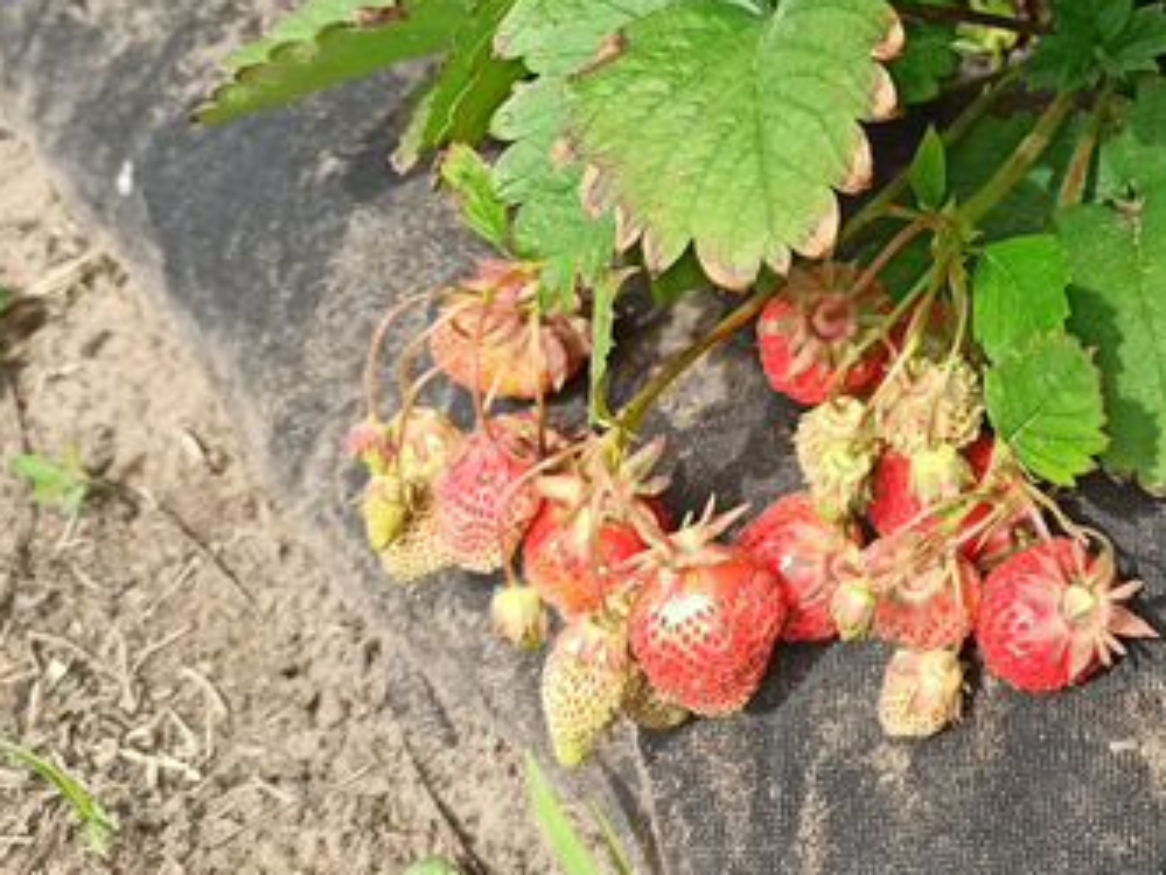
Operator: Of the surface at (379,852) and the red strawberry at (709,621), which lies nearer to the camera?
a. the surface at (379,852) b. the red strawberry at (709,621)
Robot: b.
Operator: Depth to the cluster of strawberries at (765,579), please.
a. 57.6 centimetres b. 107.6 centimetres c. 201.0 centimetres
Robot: a.
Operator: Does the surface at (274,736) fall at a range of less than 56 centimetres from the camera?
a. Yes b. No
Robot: b.
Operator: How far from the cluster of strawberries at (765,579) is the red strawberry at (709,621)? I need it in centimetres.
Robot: 1.6 centimetres
